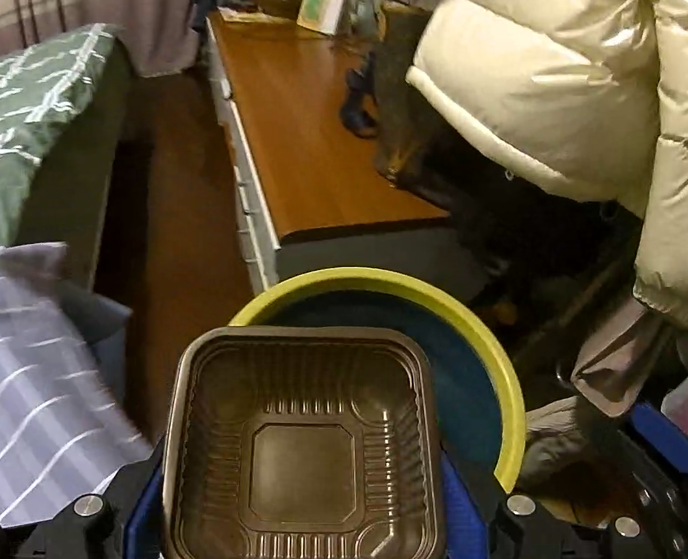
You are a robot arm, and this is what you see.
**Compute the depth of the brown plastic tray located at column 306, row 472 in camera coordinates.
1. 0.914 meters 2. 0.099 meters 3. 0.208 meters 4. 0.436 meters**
2.

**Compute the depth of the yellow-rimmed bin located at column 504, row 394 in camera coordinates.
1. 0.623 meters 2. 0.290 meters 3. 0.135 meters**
2.

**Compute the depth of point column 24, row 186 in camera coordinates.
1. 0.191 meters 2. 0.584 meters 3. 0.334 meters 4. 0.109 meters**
2.

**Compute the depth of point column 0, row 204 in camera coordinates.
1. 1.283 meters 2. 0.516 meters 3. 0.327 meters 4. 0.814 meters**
2.

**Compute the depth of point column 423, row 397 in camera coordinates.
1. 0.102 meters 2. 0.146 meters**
1.

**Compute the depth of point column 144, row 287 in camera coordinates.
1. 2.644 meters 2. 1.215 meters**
2.

